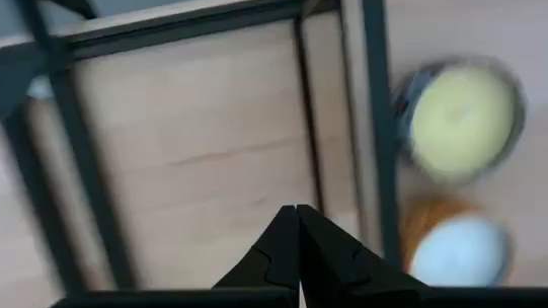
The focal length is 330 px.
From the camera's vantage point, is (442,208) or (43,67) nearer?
(442,208)

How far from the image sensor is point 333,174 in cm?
35.1

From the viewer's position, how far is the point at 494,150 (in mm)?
164

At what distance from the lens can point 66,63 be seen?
0.917 feet

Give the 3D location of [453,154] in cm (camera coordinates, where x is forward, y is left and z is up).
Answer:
(16.1, -8.7, 0.0)

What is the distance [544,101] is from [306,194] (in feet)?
0.70

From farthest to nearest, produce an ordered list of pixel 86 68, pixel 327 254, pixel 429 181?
pixel 86 68 > pixel 429 181 > pixel 327 254

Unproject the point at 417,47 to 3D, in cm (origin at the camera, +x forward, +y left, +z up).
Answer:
(18.2, -7.8, 5.8)

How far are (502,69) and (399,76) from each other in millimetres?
60

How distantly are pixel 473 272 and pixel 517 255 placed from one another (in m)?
0.07

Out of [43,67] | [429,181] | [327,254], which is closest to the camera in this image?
[327,254]

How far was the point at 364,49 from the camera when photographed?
0.15 meters

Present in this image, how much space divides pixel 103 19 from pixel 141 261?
0.813ft

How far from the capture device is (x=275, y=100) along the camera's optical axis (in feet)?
1.08

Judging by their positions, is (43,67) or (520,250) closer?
(520,250)

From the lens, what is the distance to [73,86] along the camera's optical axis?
11.55 inches

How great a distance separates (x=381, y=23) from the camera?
0.486 feet

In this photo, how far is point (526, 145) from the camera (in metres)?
0.20

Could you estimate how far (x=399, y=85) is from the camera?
0.584 feet

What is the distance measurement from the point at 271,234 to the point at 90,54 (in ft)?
0.94

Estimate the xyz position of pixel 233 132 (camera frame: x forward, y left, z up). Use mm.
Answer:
(332, 41, 22)

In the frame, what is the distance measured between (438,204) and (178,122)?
242mm

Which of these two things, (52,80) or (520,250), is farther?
(52,80)
